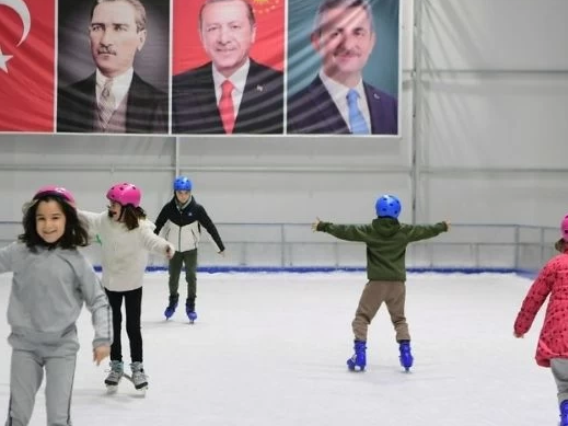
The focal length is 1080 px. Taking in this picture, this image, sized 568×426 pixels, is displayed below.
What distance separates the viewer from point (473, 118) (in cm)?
2269

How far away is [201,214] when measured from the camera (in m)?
12.2

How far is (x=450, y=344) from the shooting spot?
10.8m

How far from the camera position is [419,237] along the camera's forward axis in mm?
8816

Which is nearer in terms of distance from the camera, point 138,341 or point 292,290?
point 138,341

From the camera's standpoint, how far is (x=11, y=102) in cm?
2105

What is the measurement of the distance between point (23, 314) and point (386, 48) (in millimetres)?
17437

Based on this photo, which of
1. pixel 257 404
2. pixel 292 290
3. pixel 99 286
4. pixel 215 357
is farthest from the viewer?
pixel 292 290

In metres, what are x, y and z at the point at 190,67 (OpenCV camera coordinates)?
(-1.86, -2.91, 21.44)

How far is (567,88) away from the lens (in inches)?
897

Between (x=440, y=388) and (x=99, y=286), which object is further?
(x=440, y=388)

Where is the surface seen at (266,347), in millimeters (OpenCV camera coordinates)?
(-172, 1299, 10401)

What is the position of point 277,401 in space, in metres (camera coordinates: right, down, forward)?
(-0.05, 1.33, 7.65)

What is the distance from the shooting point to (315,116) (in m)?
21.6

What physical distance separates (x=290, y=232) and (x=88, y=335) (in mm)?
10080

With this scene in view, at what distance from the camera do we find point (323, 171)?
22.4 m

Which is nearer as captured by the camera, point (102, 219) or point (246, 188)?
point (102, 219)

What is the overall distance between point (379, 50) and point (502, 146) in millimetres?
3400

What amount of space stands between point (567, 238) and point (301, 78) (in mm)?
15618

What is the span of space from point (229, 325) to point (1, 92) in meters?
10.8

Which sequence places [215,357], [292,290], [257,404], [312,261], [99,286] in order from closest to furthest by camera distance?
[99,286], [257,404], [215,357], [292,290], [312,261]

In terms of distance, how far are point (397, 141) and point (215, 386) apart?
14.9m

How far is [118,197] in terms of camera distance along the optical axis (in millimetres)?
8030
